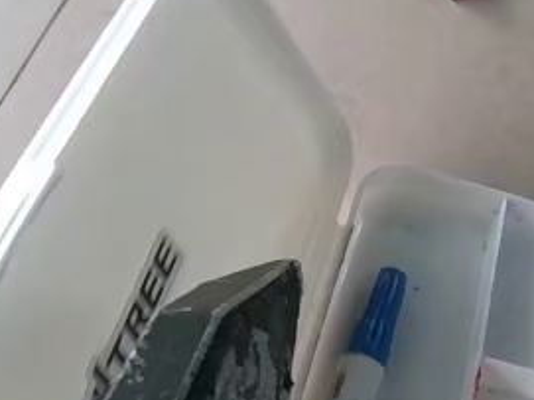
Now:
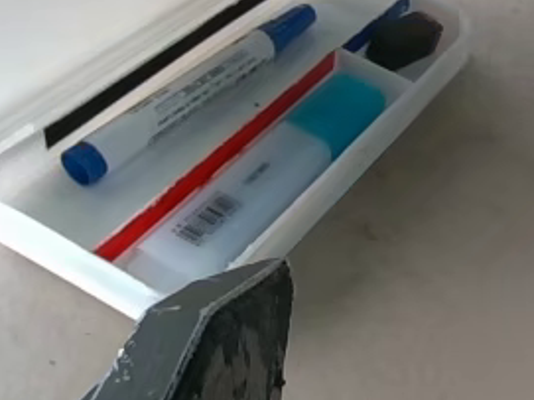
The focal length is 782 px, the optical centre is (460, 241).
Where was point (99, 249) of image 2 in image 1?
out of view
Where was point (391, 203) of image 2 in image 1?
out of view
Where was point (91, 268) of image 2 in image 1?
out of view
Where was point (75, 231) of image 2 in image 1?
out of view
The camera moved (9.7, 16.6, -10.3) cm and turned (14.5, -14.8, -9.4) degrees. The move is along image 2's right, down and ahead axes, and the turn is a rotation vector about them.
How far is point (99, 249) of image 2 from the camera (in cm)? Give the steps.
Same point in image 1: out of view, so can't triangulate
Depth by eye: about 22.3 cm
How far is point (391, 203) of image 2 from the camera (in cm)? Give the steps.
Same point in image 1: out of view, so can't triangulate
Depth by eye: about 27.4 cm
